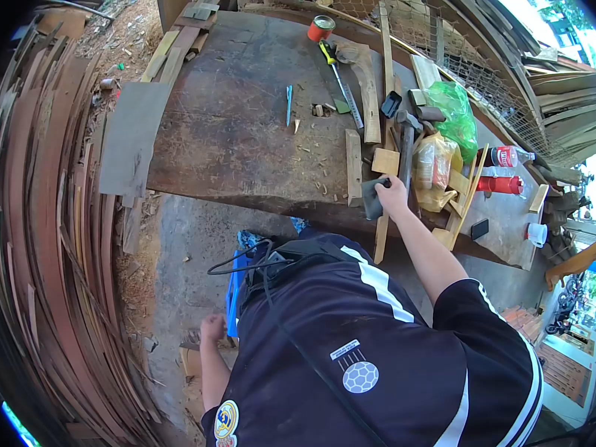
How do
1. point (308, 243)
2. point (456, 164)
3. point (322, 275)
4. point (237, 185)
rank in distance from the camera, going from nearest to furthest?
point (322, 275), point (308, 243), point (237, 185), point (456, 164)

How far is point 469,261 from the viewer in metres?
1.780

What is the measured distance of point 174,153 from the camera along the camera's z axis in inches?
22.95

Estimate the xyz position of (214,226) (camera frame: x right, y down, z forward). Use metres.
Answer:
(-0.513, 0.018, 1.352)

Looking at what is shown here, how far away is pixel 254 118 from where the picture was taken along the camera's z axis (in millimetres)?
617

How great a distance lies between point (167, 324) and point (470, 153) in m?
2.058

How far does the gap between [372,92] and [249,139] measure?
0.418 meters

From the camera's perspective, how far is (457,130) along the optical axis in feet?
2.243

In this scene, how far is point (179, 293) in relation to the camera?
135.3 centimetres

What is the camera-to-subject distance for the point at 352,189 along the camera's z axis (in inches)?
26.92

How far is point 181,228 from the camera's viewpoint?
1.312 meters

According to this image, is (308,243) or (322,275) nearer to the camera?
(322,275)

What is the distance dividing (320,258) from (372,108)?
1.684 ft

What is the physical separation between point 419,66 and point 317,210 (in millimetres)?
739

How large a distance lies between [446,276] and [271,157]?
54.4 centimetres

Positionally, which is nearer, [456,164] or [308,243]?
[308,243]

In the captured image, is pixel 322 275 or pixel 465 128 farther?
pixel 465 128

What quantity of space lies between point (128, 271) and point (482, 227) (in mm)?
2225

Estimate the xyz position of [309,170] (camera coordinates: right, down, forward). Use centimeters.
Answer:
(3.5, -16.0, 67.3)

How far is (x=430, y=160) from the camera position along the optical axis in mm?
653

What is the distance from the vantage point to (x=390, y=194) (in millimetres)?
524

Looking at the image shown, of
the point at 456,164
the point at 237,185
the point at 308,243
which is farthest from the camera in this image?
the point at 456,164

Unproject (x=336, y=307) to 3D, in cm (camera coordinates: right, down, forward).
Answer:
(5.7, 12.7, 32.5)
